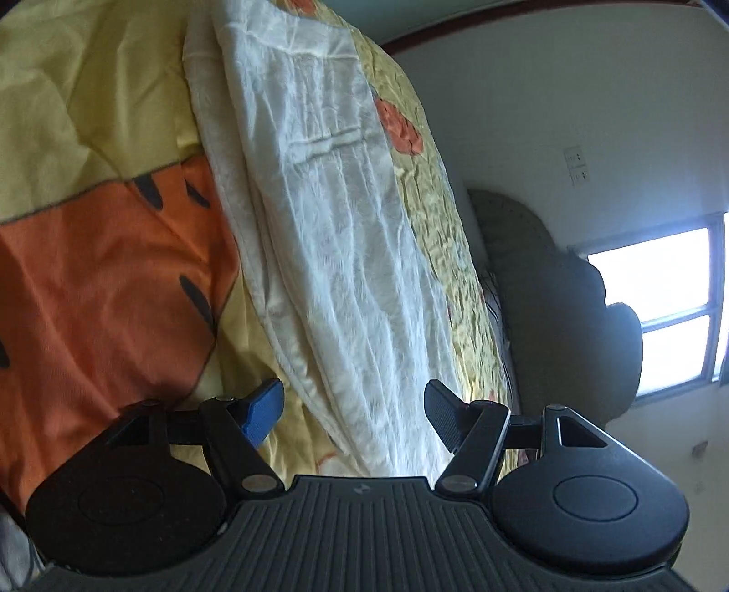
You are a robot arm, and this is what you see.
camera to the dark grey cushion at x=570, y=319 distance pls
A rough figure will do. Depth: 144 cm.
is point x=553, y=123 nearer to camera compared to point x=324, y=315 No.
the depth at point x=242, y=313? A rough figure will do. I'd estimate 13 cm.
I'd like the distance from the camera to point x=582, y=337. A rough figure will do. Roughly 145 cm.
